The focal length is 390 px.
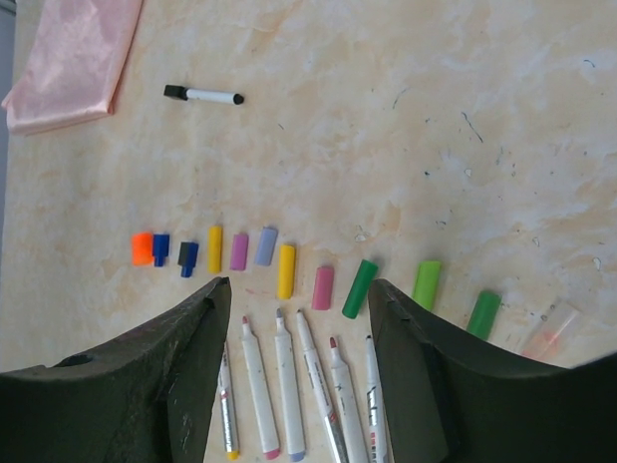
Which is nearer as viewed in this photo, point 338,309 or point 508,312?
point 508,312

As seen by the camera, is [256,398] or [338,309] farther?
[256,398]

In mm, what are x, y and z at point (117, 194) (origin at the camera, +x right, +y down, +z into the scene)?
(-225, -44, 458)

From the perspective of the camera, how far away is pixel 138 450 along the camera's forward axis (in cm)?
6.8

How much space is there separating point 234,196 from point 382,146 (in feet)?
0.47

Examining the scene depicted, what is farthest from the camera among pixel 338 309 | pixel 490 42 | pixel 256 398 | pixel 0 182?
pixel 0 182

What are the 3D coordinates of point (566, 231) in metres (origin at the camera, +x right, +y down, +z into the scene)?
(0.141, 0.000, 0.210)

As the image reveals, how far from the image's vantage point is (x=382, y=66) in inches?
10.99

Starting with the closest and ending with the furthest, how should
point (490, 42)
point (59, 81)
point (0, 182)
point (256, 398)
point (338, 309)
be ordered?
1. point (490, 42)
2. point (338, 309)
3. point (256, 398)
4. point (59, 81)
5. point (0, 182)

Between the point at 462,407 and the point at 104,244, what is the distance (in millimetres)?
484

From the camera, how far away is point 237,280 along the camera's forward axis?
1.123ft

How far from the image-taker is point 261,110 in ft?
1.12

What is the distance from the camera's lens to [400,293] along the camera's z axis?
124mm

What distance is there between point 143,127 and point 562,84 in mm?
398

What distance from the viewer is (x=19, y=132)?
58.5 centimetres

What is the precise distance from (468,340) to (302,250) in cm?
22.3

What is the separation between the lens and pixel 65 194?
53.0 cm

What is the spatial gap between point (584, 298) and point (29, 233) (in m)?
0.68

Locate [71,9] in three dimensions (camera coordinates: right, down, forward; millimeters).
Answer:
(-317, -297, 519)

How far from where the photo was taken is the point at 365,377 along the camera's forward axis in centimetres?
26.8

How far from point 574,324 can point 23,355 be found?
68.0 cm

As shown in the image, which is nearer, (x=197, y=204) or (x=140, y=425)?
(x=140, y=425)

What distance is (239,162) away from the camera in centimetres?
35.1
